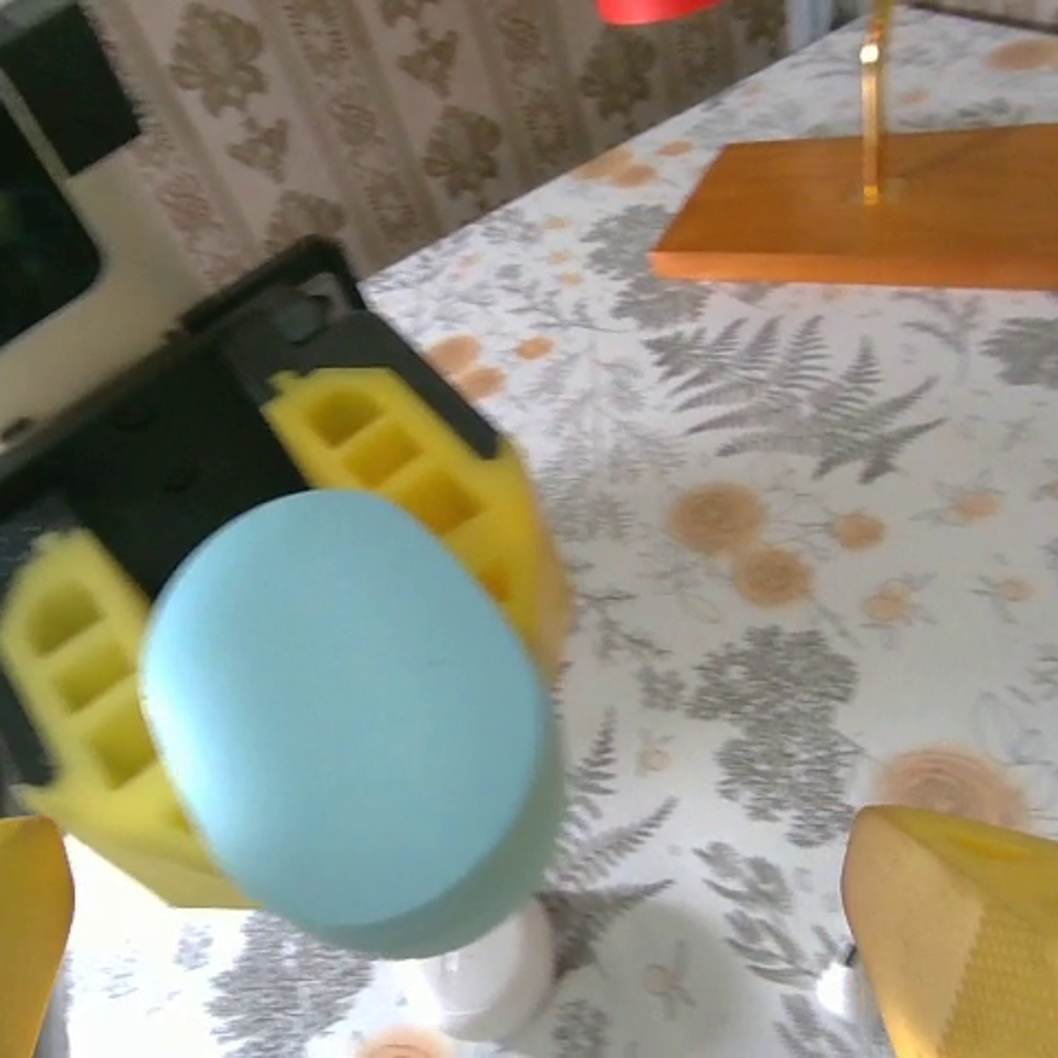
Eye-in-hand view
How long would the pale blue charging case be if I held it up to a ruler?

Approx. 2.2 inches.

how wide the pale blue charging case is?

Approx. 1.6 inches.

Give me the range from the camera to the pale blue charging case.

Approx. 3.6 inches.

